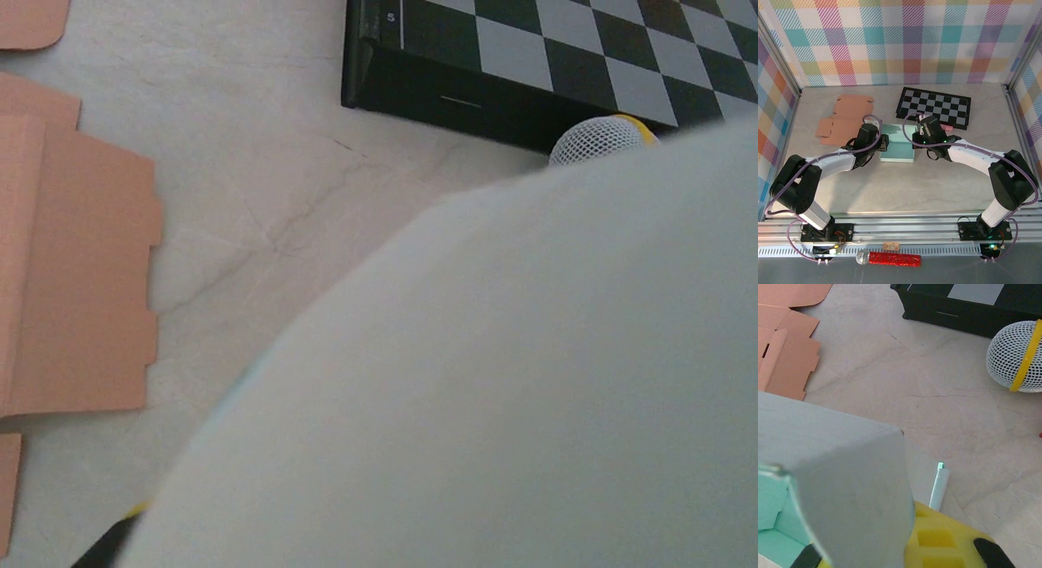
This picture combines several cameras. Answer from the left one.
Estimate the true distance between pixel column 219, row 155 and pixel column 111, row 387.
Answer:
4.2 inches.
Estimate the true distance between pixel column 194, row 173 and pixel column 164, row 83.
Answer:
2.0 inches.
Estimate the true distance between pixel column 243, row 316 and pixel column 280, row 147.
Answer:
3.4 inches.
I want to know how far pixel column 164, row 83 is from the camera.
Answer:
8.4 inches.
Depth to pixel column 158, row 228, please.
Answer:
7.1 inches.
If I'm looking through this camera, how far away is pixel column 280, row 147?
Answer:
8.5 inches.
